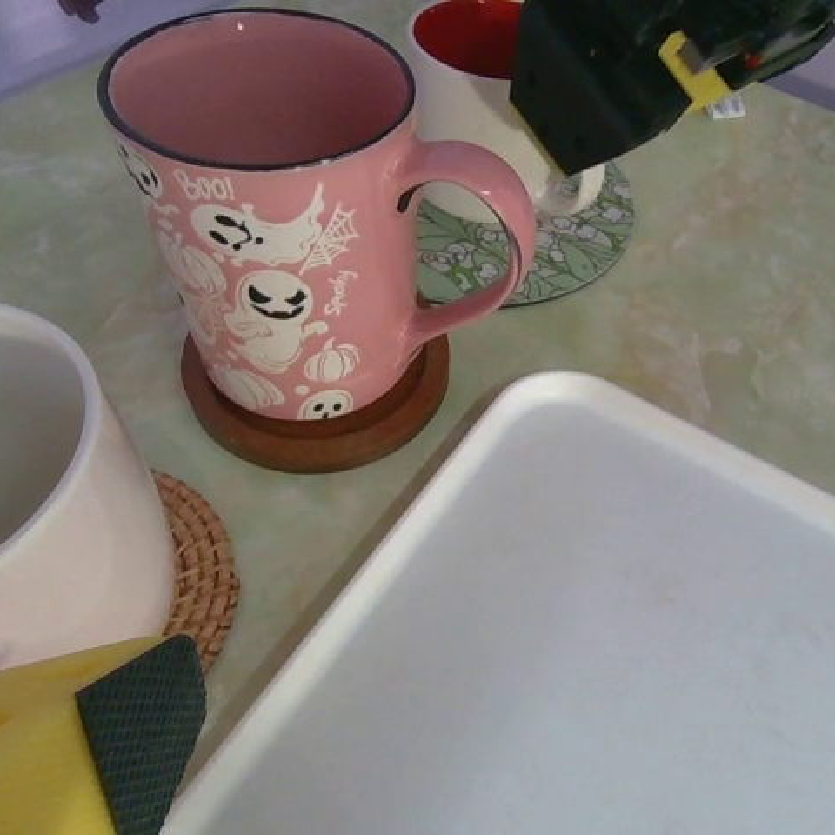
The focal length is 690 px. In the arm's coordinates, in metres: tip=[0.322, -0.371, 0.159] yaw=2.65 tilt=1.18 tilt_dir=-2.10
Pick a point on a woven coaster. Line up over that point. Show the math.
Woven coaster: at (197, 557)
Going straight down, the gripper lands at: (480, 799)
Gap right in the image ≈ -0.102 m
Gap up in the image ≈ 0.070 m
Image right, in the arm's axes = (cos(yaw), sin(yaw)) = (cos(2.65), sin(2.65)) = (-0.882, 0.472)
Image up, in the arm's axes = (-sin(yaw), cos(yaw)) = (-0.472, -0.882)
Move = gap right × image right + gap up × image up = -0.102 × (-0.882, 0.472) + 0.070 × (-0.472, -0.882) = (0.057, -0.110) m
Goal = tip + move = (0.322, -0.371) + (0.057, -0.110) = (0.379, -0.481) m
Length of the move = √(0.057² + (-0.110)²) = 0.124 m
Lined up to begin with (within 0.02 m)? 0.124 ≥ 0.02, so no
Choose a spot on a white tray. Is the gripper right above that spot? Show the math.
White tray: at (660, 609)
Going straight down, the gripper lands at: (480, 799)
Gap right in the image ≈ 0.062 m
Gap up in the image ≈ 0.063 m
Image right, in the arm's axes = (cos(yaw), sin(yaw)) = (cos(2.65), sin(2.65)) = (-0.882, 0.472)
Image up, in the arm's axes = (-sin(yaw), cos(yaw)) = (-0.472, -0.882)
Move = gap right × image right + gap up × image up = 0.062 × (-0.882, 0.472) + 0.063 × (-0.472, -0.882) = (-0.084, -0.026) m
Goal = tip + move = (0.322, -0.371) + (-0.084, -0.026) = (0.238, -0.397) m
Length of the move = √((-0.084)² + (-0.026)²) = 0.088 m
Lined up (within 0.02 m)? 0.088 ≥ 0.02, so no
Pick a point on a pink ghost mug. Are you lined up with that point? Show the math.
Pink ghost mug: at (277, 261)
Going straight down, the gripper lands at: (480, 799)
Gap right in the image ≈ -0.070 m
Gap up in the image ≈ 0.120 m
Image right, in the arm's axes = (cos(yaw), sin(yaw)) = (cos(2.65), sin(2.65)) = (-0.882, 0.472)
Image up, in the arm's axes = (-sin(yaw), cos(yaw)) = (-0.472, -0.882)
Move = gap right × image right + gap up × image up = -0.070 × (-0.882, 0.472) + 0.120 × (-0.472, -0.882) = (0.005, -0.139) m
Goal = tip + move = (0.322, -0.371) + (0.005, -0.139) = (0.327, -0.510) m
Length of the move = √(0.005² + (-0.139)²) = 0.139 m
Lined up (within 0.02 m)? 0.139 ≥ 0.02, so no
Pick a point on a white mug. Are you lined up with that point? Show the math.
White mug: at (33, 487)
Going straight down, the gripper lands at: (480, 799)
Gap right in the image ≈ -0.137 m
Gap up in the image ≈ 0.067 m
Image right, in the arm's axes = (cos(yaw), sin(yaw)) = (cos(2.65), sin(2.65)) = (-0.882, 0.472)
Image up, in the arm's axes = (-sin(yaw), cos(yaw)) = (-0.472, -0.882)
Move = gap right × image right + gap up × image up = -0.137 × (-0.882, 0.472) + 0.067 × (-0.472, -0.882) = (0.089, -0.124) m
Goal = tip + move = (0.322, -0.371) + (0.089, -0.124) = (0.411, -0.495) m
Length of the move = √(0.089² + (-0.124)²) = 0.153 m
Lined up (within 0.02 m)? 0.153 ≥ 0.02, so no
